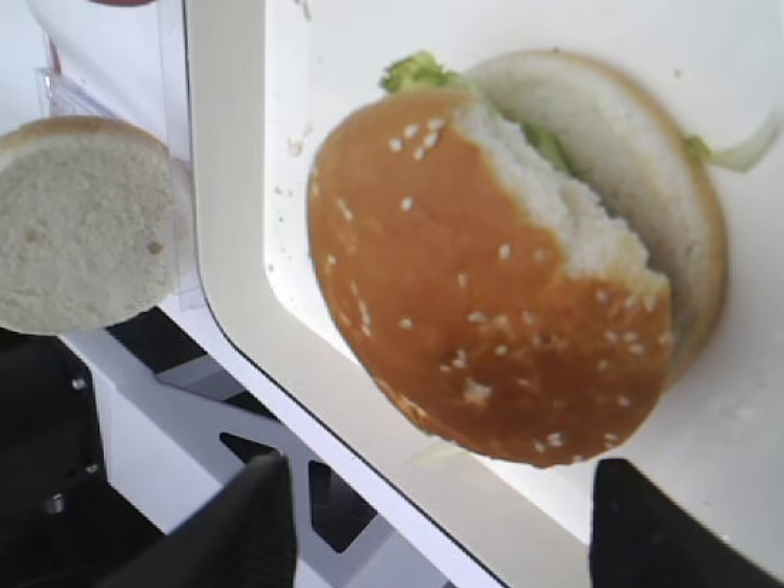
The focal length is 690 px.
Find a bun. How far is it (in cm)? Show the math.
Location: (501, 306)
Opposite edges: (327, 139), (632, 432)
Size in the image = √((632 − 327)² + (432 − 139)²) = 423 px
Physical size ≈ 8.7 cm
Distance = focal length × physical size ÷ size in the image = 690 × 8.7 ÷ 423 = 14.2 cm
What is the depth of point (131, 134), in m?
0.266
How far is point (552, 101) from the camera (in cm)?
15.4
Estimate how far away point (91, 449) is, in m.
0.446
